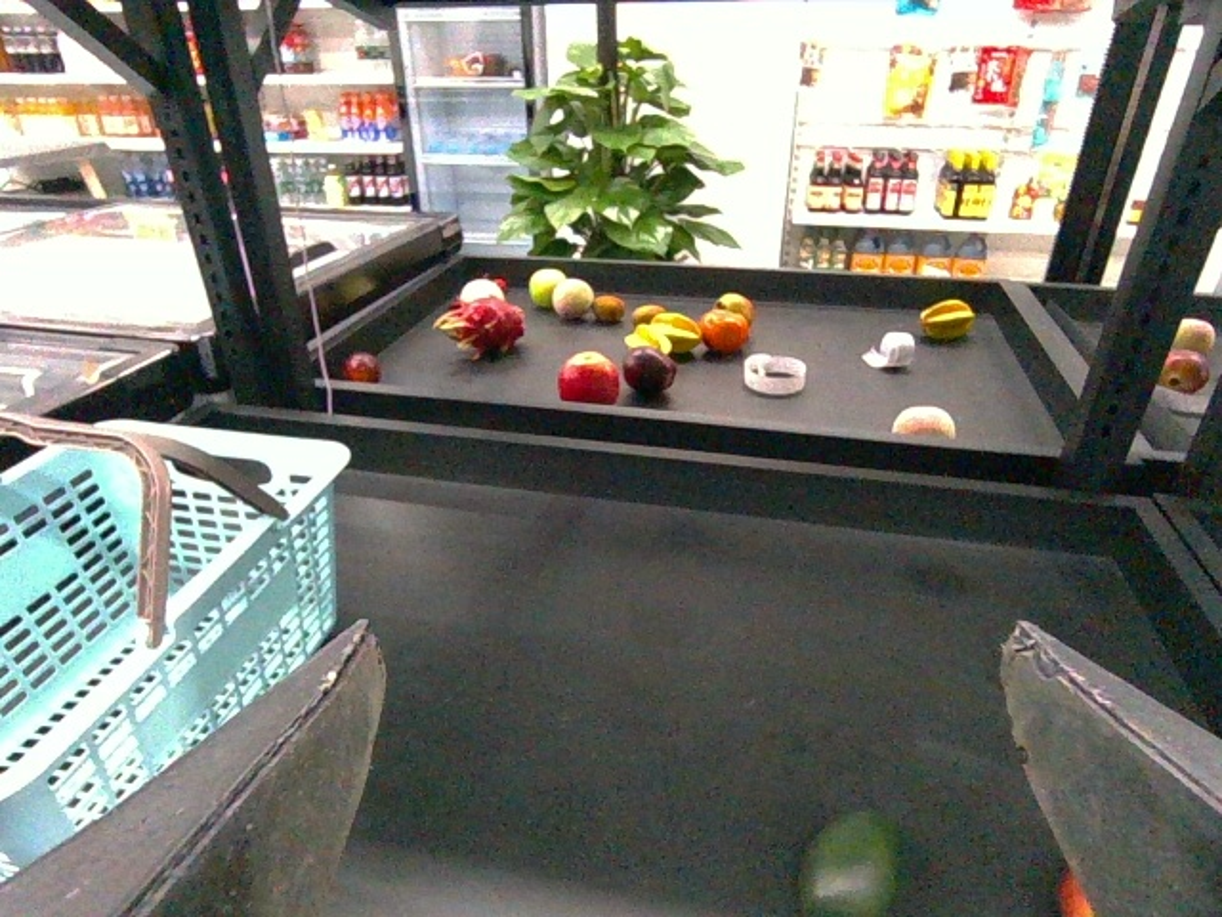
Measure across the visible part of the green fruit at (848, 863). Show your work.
Real span ≈ 6.0 cm
Opposite edges: (802, 863), (898, 863)
Span in pixels = 898 - 802 = 96 px
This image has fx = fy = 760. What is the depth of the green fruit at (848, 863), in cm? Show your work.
Distance = focal length * real span / span in pixels = 760 * 6.0 / 96 = 47.5 cm
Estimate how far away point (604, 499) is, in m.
0.930
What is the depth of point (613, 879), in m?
0.523
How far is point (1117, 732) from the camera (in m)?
0.078
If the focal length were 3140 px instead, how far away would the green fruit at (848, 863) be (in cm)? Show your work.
Distance = focal length * real span / span in pixels = 3140 * 6.0 / 96 = 196.2 cm
